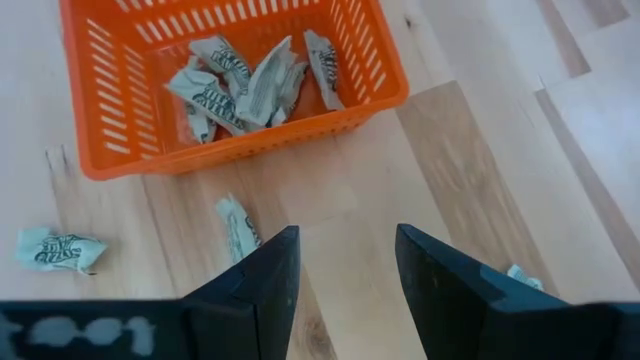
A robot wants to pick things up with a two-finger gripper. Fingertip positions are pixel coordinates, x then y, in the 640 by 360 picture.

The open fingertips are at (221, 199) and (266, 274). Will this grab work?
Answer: No

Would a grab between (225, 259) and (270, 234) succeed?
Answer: Yes

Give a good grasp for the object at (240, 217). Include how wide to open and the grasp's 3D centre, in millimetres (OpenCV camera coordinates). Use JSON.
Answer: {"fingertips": [[215, 242], [269, 225]], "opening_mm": 33, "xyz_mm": [-47, 30, 190]}

